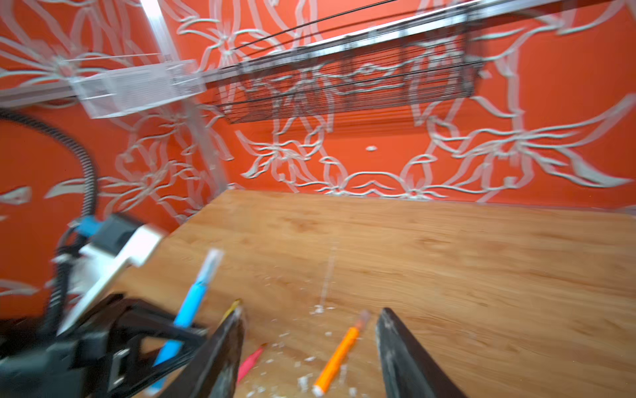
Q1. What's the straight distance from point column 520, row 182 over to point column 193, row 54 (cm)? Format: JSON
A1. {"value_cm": 97.5}

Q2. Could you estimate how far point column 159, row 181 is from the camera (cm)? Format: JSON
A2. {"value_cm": 73.4}

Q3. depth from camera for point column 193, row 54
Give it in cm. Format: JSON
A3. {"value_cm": 71.4}

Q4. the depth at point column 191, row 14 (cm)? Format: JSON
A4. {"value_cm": 65.5}

